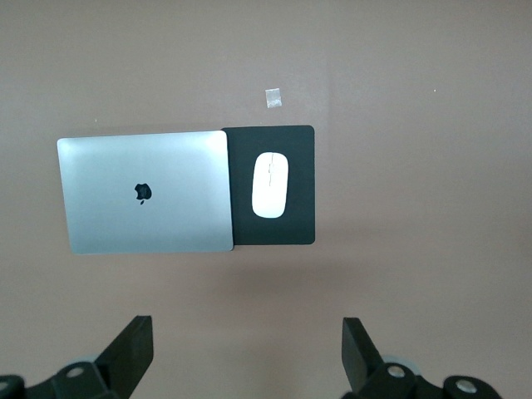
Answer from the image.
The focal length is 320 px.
(1) What's the end-to-end length of the white mouse?
a) 7.6 in
b) 4.5 in
Solution: b
(2) Not the length, the width: how wide is the white mouse?
a) 2.3 in
b) 4.7 in
Solution: a
(3) Please report the distance between the lens and the white mouse.
a) 21.7 in
b) 37.5 in
Solution: a
